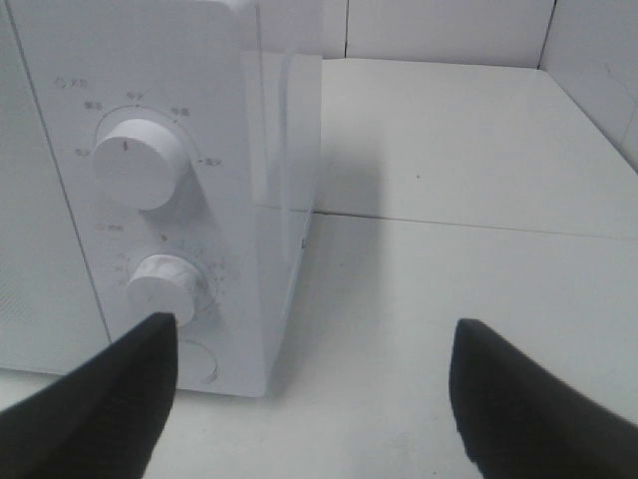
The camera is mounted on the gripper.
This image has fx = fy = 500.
[request] Does the spot at (318, 413) or the spot at (528, 83) sit farther from the camera?
[reply] the spot at (528, 83)
[request] What depth does the camera see the spot at (286, 431) at?
[reply] 308 mm
[request] What distance separates the spot at (334, 157) from the camera?
[reply] 619 mm
[request] Estimate depth: the spot at (570, 403).
[reply] 86 mm
[request] So how far away from us is the spot at (503, 134) in this picture?
[reply] 683 mm
